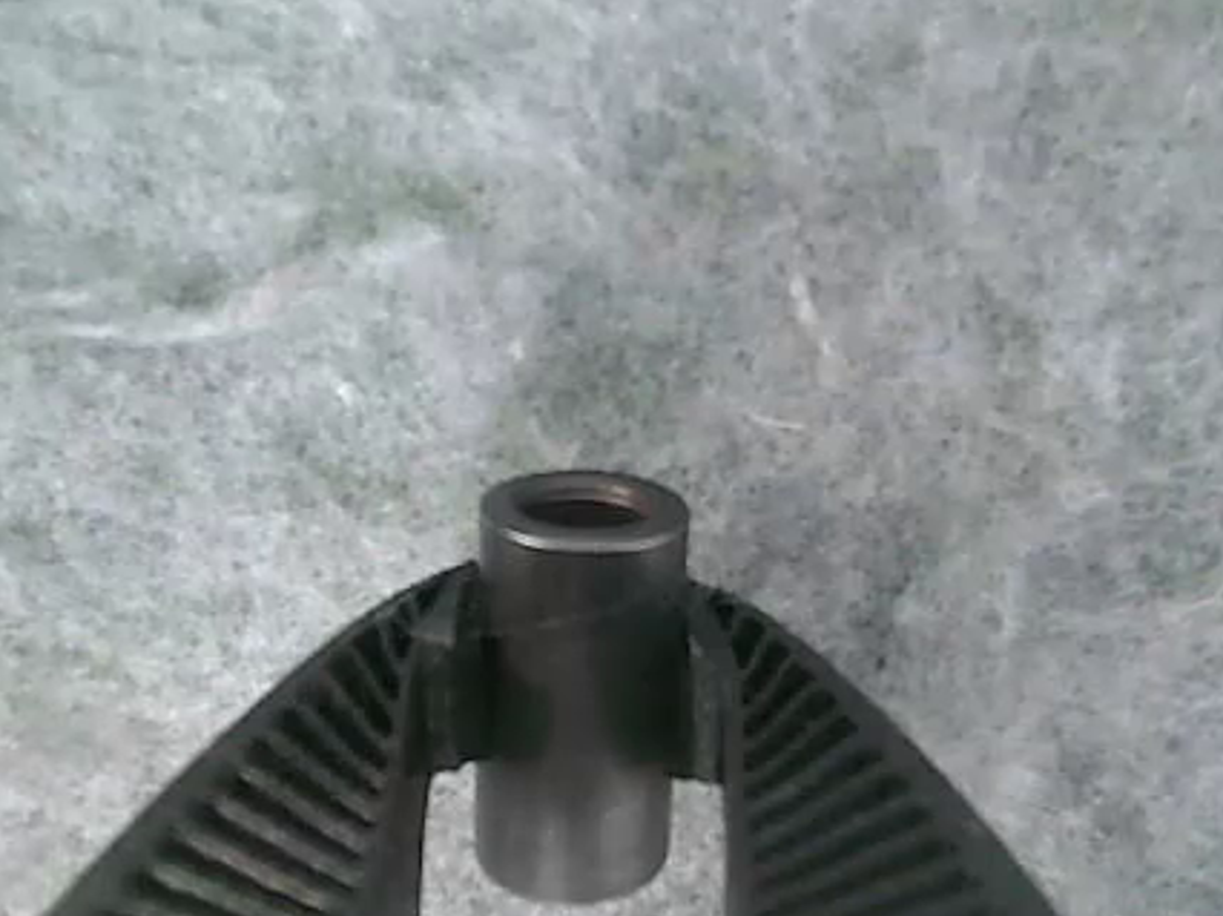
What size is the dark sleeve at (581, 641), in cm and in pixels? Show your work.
Physical size ≈ 3.9 cm
Edge pixels: (581, 472), (581, 903)
Size in the image = 903 - 472 = 431 px
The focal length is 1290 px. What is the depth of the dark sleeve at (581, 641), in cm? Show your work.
Depth = focal length · physical size / size in the image = 1290 · 3.9 / 431 = 11.7 cm
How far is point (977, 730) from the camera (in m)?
0.133
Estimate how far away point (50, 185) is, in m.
0.127
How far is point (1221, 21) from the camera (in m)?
0.122
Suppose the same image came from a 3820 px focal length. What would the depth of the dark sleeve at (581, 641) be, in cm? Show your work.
Depth = focal length · physical size / size in the image = 3820 · 3.9 / 431 = 34.6 cm
